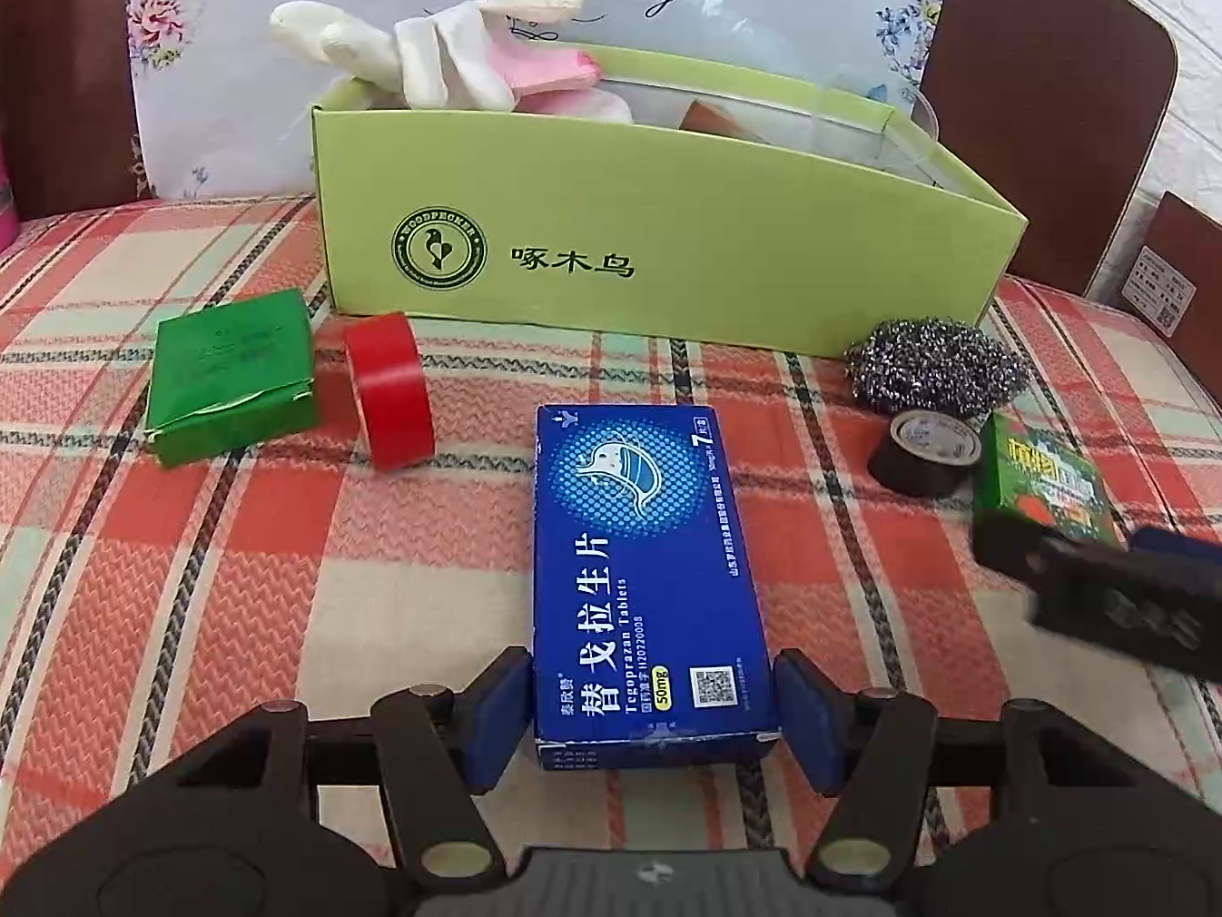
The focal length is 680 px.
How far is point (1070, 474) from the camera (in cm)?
24.2
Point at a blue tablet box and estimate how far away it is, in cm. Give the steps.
Position in the image: (650, 575)
Edges: (533, 588), (751, 581)
Apparent size = sqrt((751 - 533)**2 + (588 - 581)**2) = 218 px
True size ~ 5.3 cm
Depth = focal length * true size / apparent size = 680 * 5.3 / 218 = 16.5 cm
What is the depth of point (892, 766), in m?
0.078
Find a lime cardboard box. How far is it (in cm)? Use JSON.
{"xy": [664, 248], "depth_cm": 23.8}
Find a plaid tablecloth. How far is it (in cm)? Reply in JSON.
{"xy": [209, 575], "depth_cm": 16.3}
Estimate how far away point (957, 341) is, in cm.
24.4
